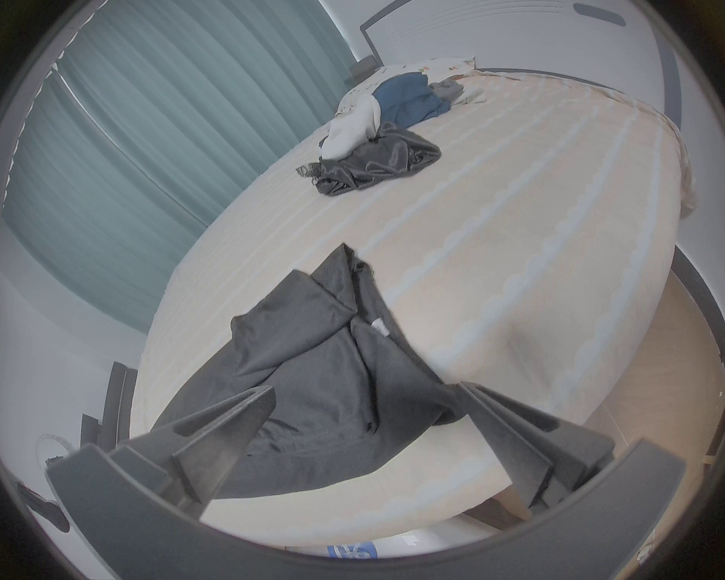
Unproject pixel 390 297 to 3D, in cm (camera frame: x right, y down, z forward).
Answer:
(2.7, 0.7, 19.1)

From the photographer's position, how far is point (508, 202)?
0.579 ft

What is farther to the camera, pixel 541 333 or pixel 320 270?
pixel 320 270

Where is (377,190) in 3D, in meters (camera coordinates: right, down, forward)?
(0.024, -0.158, 0.297)

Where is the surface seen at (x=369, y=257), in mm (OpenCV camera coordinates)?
(8, -37, 230)

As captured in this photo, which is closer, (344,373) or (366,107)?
(344,373)

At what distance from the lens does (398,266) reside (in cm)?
20.4

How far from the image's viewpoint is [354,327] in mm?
178

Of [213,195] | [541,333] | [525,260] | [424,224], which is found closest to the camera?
[541,333]

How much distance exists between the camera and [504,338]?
0.12m

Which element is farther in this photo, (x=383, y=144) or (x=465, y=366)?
(x=383, y=144)

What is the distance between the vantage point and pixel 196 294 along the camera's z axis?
508 mm

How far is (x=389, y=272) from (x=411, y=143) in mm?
234

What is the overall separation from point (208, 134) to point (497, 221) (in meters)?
1.72

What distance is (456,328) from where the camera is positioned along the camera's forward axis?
0.14 meters

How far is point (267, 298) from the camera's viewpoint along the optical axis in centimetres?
25.8

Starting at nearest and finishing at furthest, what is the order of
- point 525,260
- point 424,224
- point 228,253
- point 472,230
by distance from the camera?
point 525,260 < point 472,230 < point 424,224 < point 228,253

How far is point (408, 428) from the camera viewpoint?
0.380 ft

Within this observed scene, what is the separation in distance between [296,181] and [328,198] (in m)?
0.27

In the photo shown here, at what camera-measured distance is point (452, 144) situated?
0.28 meters

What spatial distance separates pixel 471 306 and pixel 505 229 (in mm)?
91

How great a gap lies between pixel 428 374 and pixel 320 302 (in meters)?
0.13

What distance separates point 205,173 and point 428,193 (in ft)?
5.38
